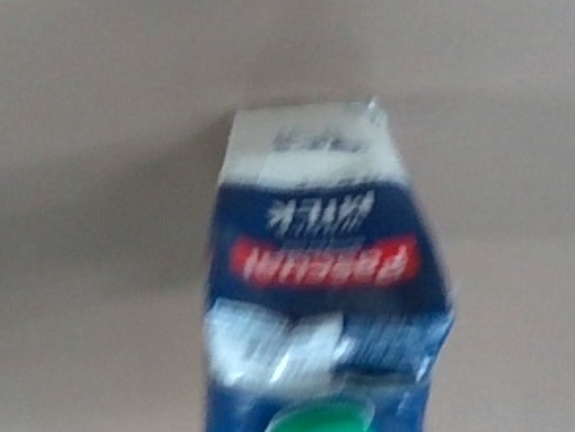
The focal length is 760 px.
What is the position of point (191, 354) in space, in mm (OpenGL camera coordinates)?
(-58, -83, -450)

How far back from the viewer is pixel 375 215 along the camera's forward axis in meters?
0.258

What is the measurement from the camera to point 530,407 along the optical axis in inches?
18.28

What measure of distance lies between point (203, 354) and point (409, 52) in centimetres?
21.0

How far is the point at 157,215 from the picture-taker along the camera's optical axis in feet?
1.341

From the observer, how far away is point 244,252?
23.7 cm

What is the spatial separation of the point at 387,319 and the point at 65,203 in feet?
0.828

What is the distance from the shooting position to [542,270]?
42.1 centimetres

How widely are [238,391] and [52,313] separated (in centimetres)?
26.3

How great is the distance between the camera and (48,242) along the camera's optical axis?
418 millimetres

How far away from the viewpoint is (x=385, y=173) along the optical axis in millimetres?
292

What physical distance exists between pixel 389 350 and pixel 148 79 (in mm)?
223

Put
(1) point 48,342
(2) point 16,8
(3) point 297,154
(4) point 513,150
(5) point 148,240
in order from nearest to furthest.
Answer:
1. (3) point 297,154
2. (2) point 16,8
3. (4) point 513,150
4. (5) point 148,240
5. (1) point 48,342

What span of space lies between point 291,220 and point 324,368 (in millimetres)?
67

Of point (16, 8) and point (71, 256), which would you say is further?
point (71, 256)

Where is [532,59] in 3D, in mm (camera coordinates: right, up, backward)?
(116, 73, -369)

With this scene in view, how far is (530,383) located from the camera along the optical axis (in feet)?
1.497

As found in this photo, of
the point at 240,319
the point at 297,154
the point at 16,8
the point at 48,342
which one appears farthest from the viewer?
the point at 48,342

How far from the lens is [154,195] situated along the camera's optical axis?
1.325 ft

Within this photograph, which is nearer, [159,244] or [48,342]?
[159,244]

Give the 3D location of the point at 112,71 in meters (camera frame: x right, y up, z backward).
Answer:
(-0.086, 0.071, -0.375)

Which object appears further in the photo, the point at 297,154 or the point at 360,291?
the point at 297,154

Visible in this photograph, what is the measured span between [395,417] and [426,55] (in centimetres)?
20.8
